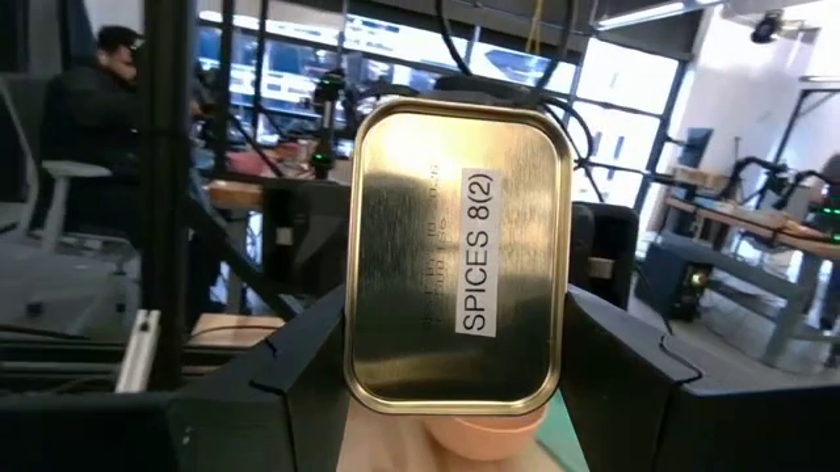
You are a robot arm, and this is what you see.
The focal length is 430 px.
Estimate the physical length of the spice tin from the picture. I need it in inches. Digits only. 2.6
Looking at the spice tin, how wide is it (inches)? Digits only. 1.8
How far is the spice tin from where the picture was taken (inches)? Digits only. 3.5
